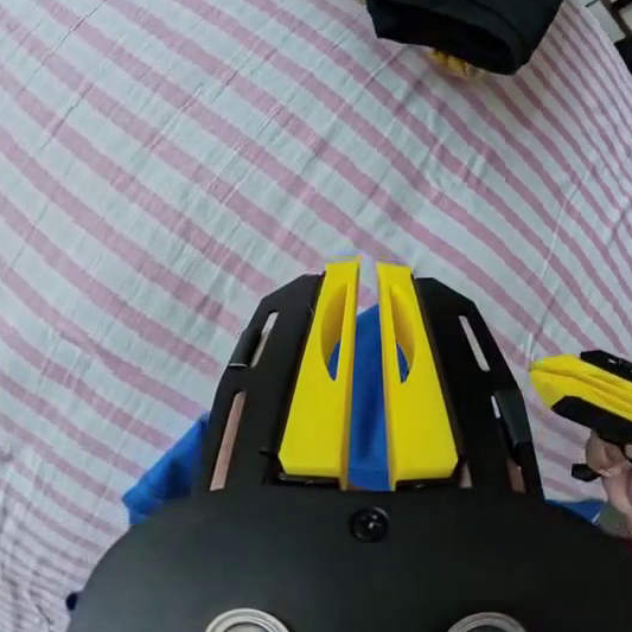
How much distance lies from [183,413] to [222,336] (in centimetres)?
7.3

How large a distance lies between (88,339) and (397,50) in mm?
369

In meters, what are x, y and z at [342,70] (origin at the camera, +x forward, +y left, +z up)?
(0.236, -0.018, 0.209)

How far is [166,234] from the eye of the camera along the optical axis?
9.14 inches

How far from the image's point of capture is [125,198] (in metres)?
0.221

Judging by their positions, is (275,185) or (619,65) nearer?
(275,185)

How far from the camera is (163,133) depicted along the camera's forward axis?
0.219 m

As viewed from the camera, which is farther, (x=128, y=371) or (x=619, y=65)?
(x=619, y=65)

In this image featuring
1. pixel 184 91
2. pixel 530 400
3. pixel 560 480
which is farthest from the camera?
pixel 560 480

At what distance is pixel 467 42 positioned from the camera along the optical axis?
0.168 meters

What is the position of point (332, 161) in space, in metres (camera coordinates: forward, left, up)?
(0.252, -0.012, 0.125)

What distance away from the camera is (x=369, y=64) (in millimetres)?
240

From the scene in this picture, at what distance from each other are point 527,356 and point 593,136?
0.321 meters

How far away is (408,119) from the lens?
25.8cm

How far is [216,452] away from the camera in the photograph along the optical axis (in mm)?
72

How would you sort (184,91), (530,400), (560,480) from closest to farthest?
(184,91), (530,400), (560,480)

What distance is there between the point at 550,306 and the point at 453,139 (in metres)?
0.225

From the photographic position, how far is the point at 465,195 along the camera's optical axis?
11.20 inches

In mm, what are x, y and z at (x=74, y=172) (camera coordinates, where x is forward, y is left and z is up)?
(208, 193, 102)

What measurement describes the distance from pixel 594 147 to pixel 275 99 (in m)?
0.421

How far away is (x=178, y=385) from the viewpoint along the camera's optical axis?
0.256 meters

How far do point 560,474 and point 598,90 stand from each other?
1.941 feet

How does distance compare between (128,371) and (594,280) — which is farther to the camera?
(594,280)
